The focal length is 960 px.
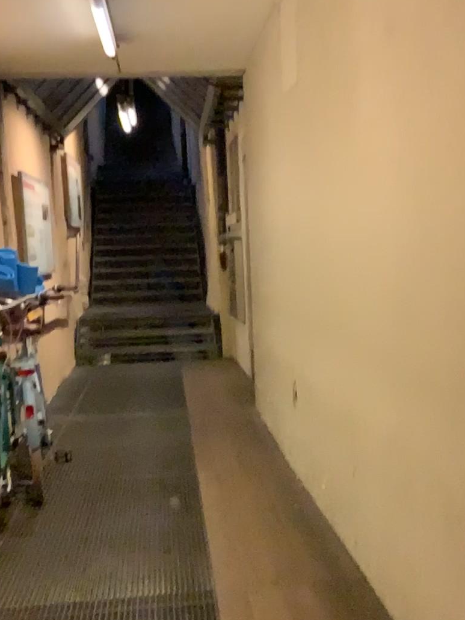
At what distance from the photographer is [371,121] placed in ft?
10.8

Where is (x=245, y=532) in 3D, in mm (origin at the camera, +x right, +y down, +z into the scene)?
(59, 1035, 4415)

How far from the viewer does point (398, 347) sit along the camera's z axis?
9.94 feet

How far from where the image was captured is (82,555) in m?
4.16

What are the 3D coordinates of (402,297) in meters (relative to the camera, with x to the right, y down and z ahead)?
(0.53, -0.04, 2.97)

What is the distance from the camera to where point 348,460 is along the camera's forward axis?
384 centimetres

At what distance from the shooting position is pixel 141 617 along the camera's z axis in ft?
11.1

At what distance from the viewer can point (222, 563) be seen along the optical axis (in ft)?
13.0

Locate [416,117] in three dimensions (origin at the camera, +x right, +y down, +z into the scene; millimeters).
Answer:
(525, -547, 2751)

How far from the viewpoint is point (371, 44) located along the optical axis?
323cm

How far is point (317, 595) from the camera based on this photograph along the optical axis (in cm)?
353

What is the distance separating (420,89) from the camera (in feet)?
8.86
